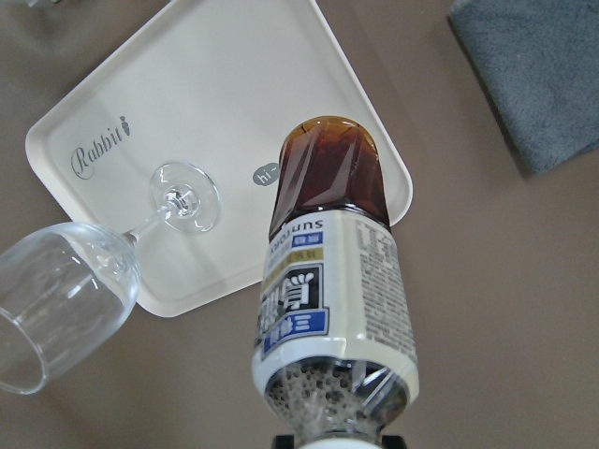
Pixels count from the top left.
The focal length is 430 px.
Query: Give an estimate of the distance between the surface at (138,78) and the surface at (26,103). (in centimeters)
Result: Around 12.7 cm.
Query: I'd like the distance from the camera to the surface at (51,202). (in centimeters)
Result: Around 43.8 cm.
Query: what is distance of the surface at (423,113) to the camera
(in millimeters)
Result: Around 302 mm.
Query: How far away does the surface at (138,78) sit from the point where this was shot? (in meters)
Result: Around 0.349 m.
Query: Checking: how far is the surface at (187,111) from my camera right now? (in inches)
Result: Around 13.8 in.
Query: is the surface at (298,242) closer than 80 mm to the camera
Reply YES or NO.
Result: NO.
